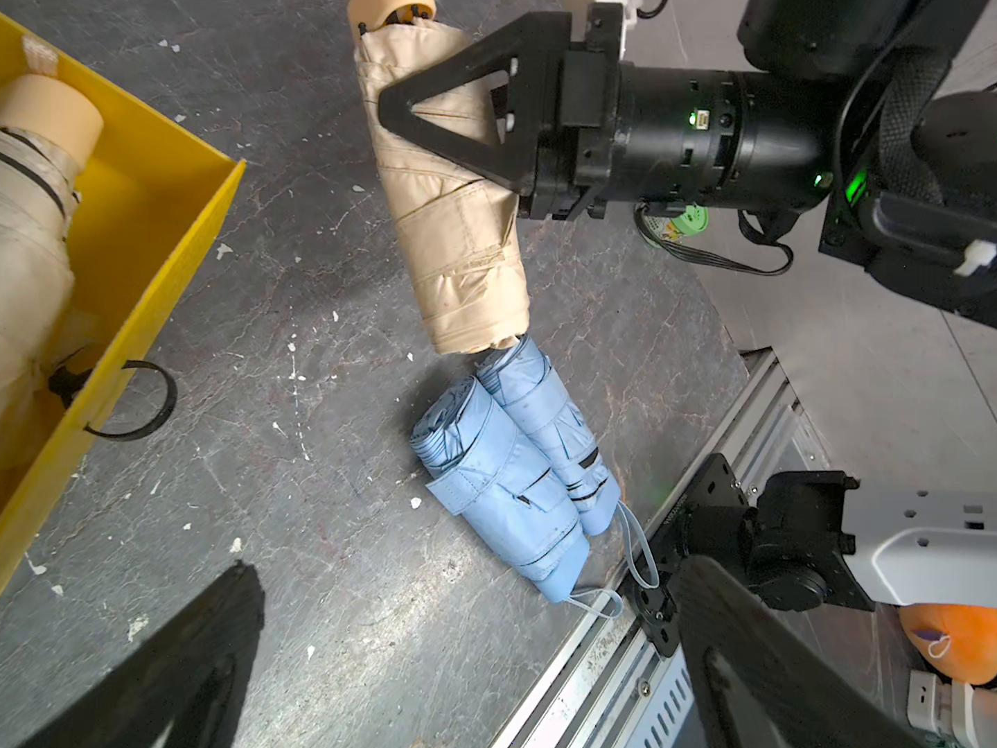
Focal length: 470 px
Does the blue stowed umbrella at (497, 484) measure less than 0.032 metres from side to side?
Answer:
nope
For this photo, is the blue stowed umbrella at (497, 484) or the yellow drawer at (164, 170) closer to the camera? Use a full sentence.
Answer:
Looking at the blue stowed umbrella at (497, 484) and the yellow drawer at (164, 170), what sits nearer the lens is the yellow drawer.
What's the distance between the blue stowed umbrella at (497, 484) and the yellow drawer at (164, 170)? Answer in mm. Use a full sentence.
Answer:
The distance from the blue stowed umbrella at (497, 484) to the yellow drawer at (164, 170) is 249 millimetres.
